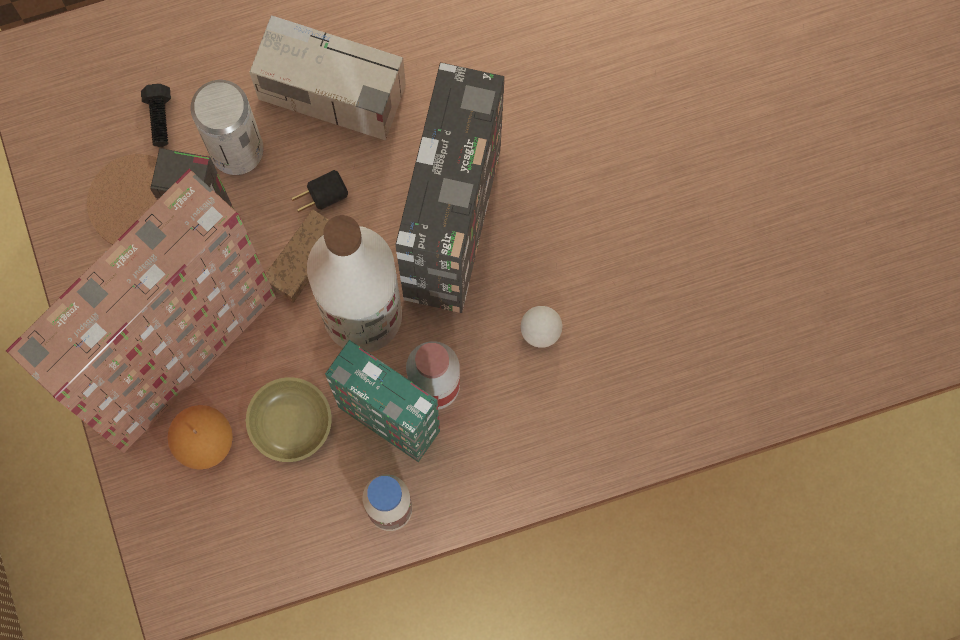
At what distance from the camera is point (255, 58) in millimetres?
1754

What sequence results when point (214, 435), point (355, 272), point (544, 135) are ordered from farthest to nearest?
point (544, 135) → point (214, 435) → point (355, 272)

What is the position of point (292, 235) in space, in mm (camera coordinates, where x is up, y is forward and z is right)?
(82, 1799, -182)

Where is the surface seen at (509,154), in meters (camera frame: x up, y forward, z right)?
(0.162, 1.818, 0.029)

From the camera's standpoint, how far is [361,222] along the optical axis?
1.80 meters

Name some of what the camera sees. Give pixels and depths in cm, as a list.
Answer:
- plug [325, 190]: 178.5 cm

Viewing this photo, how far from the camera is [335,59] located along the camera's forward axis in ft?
5.75

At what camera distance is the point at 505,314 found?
1.78m

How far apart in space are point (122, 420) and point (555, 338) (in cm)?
40.8

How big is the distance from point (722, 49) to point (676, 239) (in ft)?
0.66

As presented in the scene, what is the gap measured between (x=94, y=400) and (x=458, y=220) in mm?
342

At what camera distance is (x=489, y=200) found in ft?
5.93

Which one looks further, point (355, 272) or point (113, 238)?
point (113, 238)

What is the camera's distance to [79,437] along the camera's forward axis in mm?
2623

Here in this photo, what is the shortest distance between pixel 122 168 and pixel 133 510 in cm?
33.5

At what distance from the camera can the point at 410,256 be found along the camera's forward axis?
1.61 meters

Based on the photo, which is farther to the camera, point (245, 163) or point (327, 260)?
point (245, 163)

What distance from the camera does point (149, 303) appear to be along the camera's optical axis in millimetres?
1476
